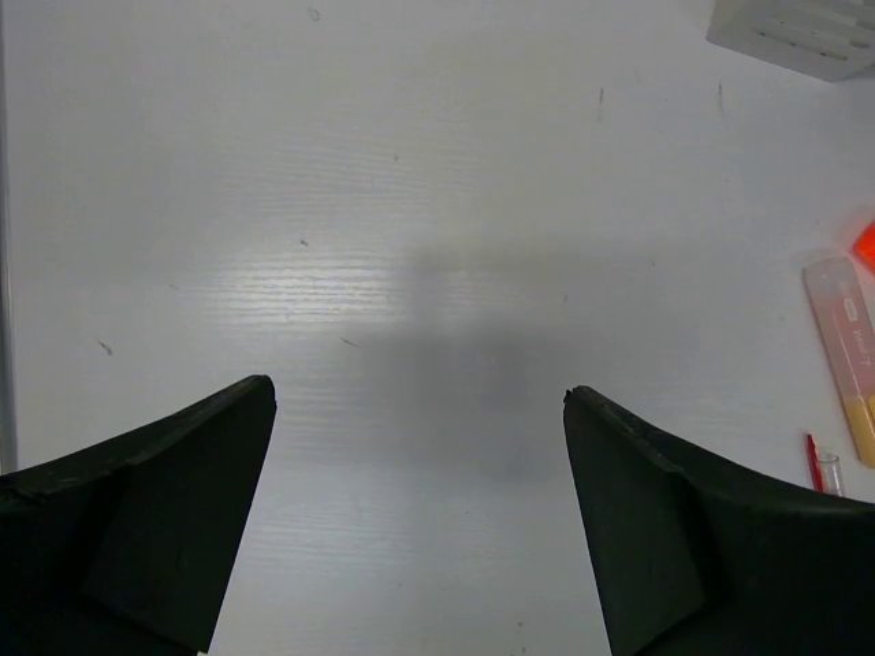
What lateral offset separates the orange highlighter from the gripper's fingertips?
right 217mm
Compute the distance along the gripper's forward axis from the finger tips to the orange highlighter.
124mm
